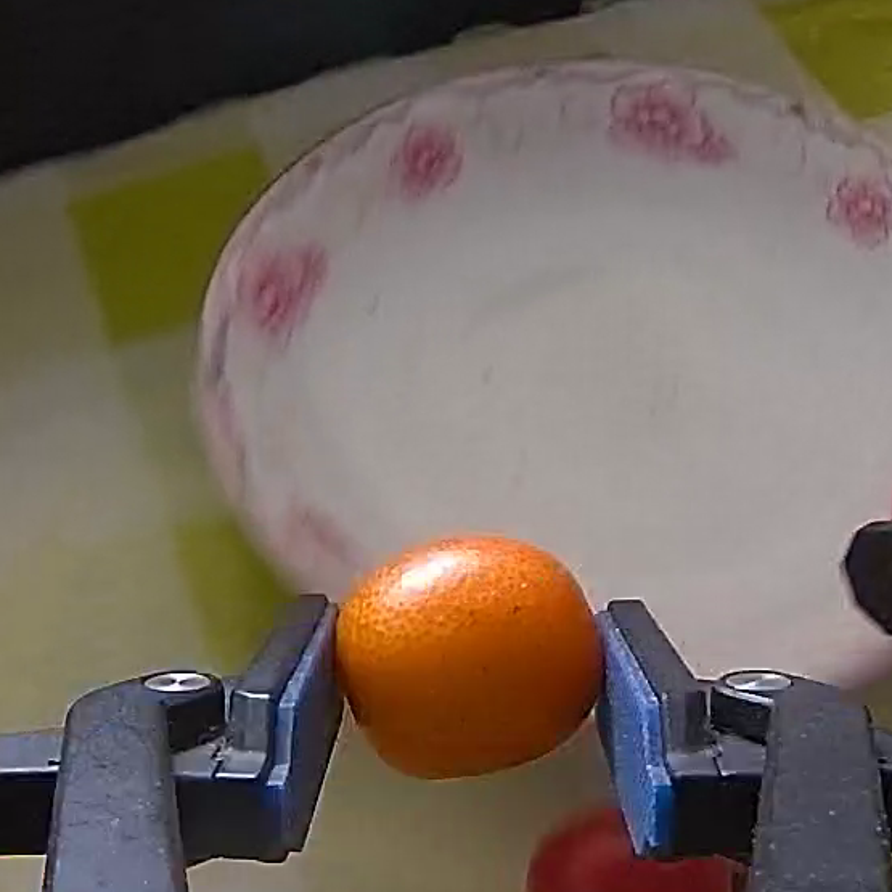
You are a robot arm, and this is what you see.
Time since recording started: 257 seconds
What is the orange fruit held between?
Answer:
The two gripper jaws
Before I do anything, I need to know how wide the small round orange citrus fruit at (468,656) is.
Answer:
approx. 1.2 inches
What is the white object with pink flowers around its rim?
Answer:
It is a plate.
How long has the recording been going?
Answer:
It has been going for 257 seconds.
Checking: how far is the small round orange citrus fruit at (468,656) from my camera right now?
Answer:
approx. 5.1 inches
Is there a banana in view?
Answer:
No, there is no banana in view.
